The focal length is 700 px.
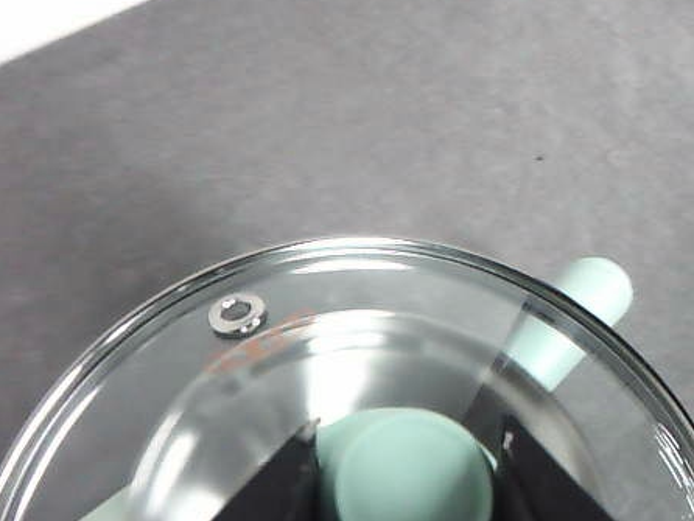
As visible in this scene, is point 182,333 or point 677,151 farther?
point 677,151

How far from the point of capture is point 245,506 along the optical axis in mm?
93

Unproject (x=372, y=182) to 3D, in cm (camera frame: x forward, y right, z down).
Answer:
(47.5, 1.7, -5.2)

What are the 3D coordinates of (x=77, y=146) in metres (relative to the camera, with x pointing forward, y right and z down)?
(0.474, -0.172, -0.073)

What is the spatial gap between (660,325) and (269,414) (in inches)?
13.33

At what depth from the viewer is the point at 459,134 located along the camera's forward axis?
1.652 feet

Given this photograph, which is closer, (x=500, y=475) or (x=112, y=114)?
(x=500, y=475)

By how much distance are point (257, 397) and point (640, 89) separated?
0.48 m

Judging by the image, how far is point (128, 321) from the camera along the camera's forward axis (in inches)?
6.62

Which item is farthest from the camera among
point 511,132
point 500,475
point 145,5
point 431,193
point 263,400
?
point 145,5

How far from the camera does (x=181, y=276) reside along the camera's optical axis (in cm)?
42.8

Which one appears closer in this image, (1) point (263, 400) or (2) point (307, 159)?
(1) point (263, 400)

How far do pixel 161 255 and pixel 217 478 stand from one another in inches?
11.42

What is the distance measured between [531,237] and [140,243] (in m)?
0.25

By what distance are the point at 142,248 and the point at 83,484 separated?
294 millimetres

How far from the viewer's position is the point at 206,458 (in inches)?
6.41

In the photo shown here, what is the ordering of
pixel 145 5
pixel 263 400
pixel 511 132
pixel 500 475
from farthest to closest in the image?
pixel 145 5 → pixel 511 132 → pixel 263 400 → pixel 500 475

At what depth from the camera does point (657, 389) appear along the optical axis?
0.16 meters

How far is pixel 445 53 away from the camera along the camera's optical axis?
54.6 centimetres

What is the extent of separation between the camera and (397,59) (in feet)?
1.77

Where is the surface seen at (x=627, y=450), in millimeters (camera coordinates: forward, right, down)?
(158, 65, 44)

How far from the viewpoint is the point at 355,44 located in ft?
1.78

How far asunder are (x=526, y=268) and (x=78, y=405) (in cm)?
33.7
